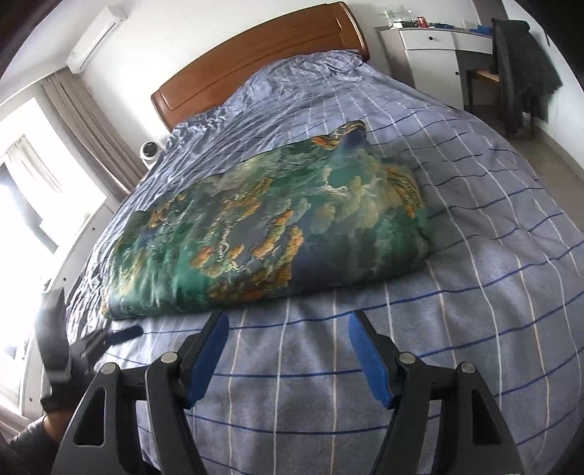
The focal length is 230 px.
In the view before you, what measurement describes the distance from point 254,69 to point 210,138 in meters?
0.827

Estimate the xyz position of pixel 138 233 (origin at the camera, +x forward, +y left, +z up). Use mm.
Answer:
(408, 321, 41)

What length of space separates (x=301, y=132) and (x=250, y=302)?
0.450m

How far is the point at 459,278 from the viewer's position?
15.9cm

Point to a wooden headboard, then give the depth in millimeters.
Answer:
(256,62), 1234 millimeters

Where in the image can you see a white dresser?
[427,48]

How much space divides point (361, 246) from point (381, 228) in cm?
2.4

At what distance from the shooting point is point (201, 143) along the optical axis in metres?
1.028

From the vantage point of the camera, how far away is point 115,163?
1793 millimetres

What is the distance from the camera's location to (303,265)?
7.65 inches

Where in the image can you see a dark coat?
[522, 62]

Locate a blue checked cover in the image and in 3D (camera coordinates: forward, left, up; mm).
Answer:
(475, 278), at (150, -171, -24)

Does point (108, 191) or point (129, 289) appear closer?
point (129, 289)

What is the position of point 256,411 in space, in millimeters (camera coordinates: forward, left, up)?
(159, 26, -140)

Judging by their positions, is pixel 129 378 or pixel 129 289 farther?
pixel 129 289

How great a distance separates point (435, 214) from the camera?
0.691 ft

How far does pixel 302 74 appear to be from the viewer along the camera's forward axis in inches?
39.86

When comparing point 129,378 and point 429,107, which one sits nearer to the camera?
point 129,378

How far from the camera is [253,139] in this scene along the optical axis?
0.626 m

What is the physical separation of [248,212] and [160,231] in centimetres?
20.1

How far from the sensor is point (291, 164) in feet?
0.952
